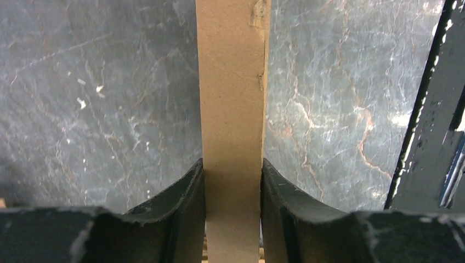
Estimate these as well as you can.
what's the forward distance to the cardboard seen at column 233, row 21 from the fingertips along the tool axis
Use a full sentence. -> The fingertips would draw even with the cardboard seen at column 233, row 21 after a forward move of 0.015 metres.
